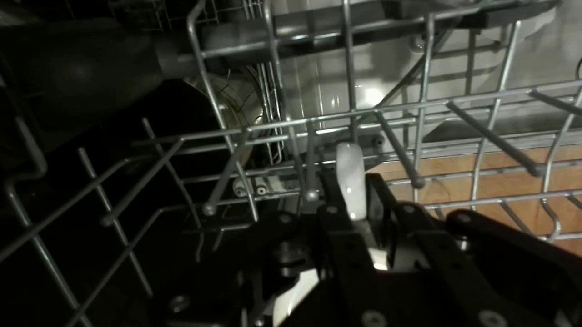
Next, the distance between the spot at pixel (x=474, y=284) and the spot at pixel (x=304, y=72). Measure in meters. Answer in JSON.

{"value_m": 0.587}

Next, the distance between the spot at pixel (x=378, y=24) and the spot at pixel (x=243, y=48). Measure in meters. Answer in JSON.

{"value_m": 0.072}

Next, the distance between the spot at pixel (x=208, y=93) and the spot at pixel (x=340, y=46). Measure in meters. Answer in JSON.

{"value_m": 0.080}

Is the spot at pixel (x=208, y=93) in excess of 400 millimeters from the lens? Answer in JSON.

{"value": false}

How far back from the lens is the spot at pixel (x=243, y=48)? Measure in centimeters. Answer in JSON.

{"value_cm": 18.1}

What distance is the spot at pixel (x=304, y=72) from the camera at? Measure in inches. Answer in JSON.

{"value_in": 24.8}

